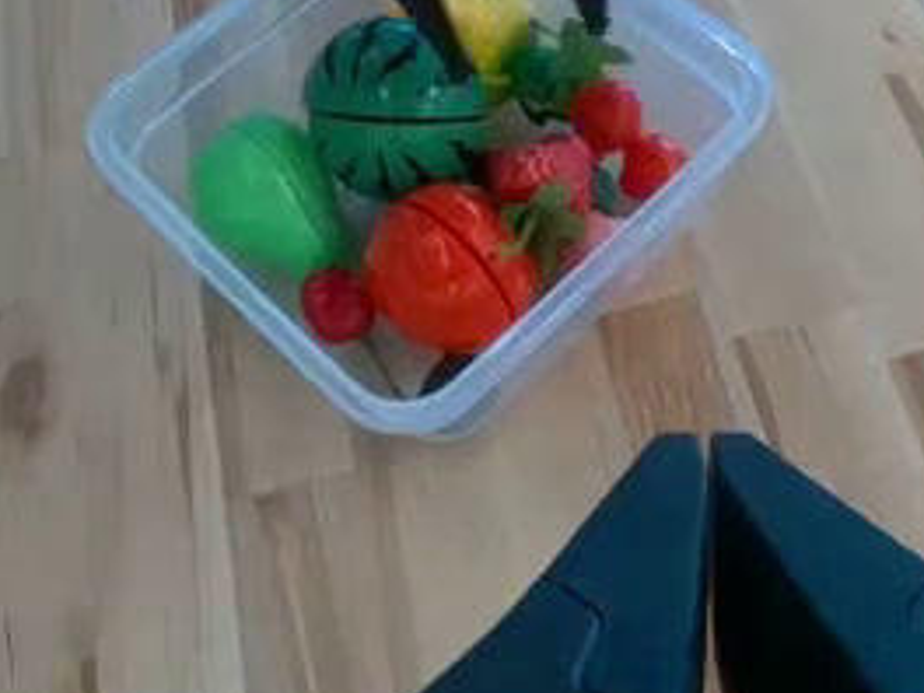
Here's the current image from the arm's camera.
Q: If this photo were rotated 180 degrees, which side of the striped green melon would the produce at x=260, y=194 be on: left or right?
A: right
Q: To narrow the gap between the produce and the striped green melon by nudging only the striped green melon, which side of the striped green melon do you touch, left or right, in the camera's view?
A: right
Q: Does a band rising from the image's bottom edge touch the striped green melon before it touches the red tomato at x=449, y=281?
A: no
